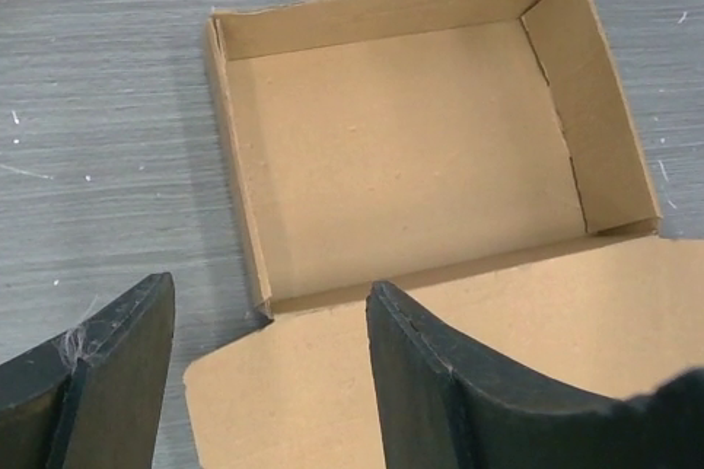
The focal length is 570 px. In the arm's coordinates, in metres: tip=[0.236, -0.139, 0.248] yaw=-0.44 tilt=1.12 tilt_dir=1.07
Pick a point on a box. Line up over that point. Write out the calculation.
Box: pixel (433, 139)
Where the gripper would land: (225, 327)
Error right in the picture ≈ 0.149 m
Error up in the picture ≈ 0.137 m
Picture right, in the arm's axes = (cos(yaw), sin(yaw)) = (cos(-0.44), sin(-0.44)) = (0.905, -0.426)
Picture up, in the arm's axes = (-sin(yaw), cos(yaw)) = (0.426, 0.905)
Move = error right * picture right + error up * picture up = 0.149 * (0.905, -0.426) + 0.137 * (0.426, 0.905) = (0.193, 0.061) m
New position = tip + move = (0.236, -0.139) + (0.193, 0.061) = (0.429, -0.078) m
Length of the move = sqrt(0.193^2 + 0.061^2) = 0.202 m
Lined up already (within 0.02 m)? 0.202 >= 0.02, so no
